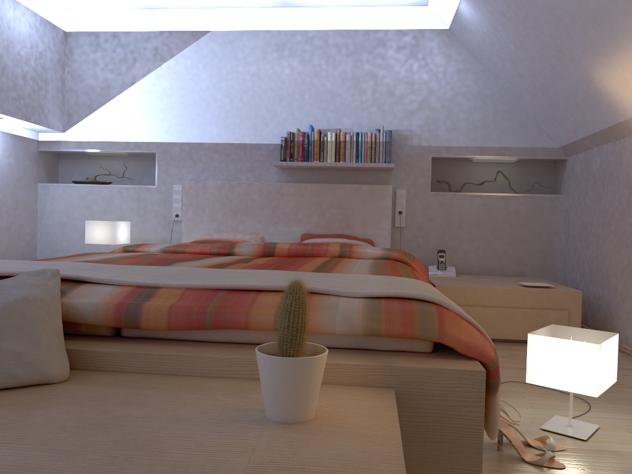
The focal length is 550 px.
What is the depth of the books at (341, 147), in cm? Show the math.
Edges: (338, 128), (337, 162)
Actual span ~ 25.8 cm
Span in the image = sqrt((338 - 337)**2 + (162 - 128)**2) = 34 px
Distance from the camera = focal length * actual span / span in the image = 550 * 25.8 / 34 = 417.4 cm
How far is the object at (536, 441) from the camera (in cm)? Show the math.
Edges: (503, 400), (564, 449)
Actual span ~ 25.0 cm
Span in the image = sqrt((564 - 503)**2 + (449 - 400)**2) = 78 px
Distance from the camera = focal length * actual span / span in the image = 550 * 25.0 / 78 = 176.3 cm
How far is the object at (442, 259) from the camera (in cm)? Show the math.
Edges: (441, 249), (441, 271)
Actual span ~ 16.1 cm
Span in the image = 271 - 249 = 22 px
Distance from the camera = focal length * actual span / span in the image = 550 * 16.1 / 22 = 402.5 cm
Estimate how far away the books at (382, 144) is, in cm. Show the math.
Edges: (382, 129), (381, 163)
Actual span ~ 25.8 cm
Span in the image = sqrt((382 - 381)**2 + (163 - 129)**2) = 34 px
Distance from the camera = focal length * actual span / span in the image = 550 * 25.8 / 34 = 417.4 cm
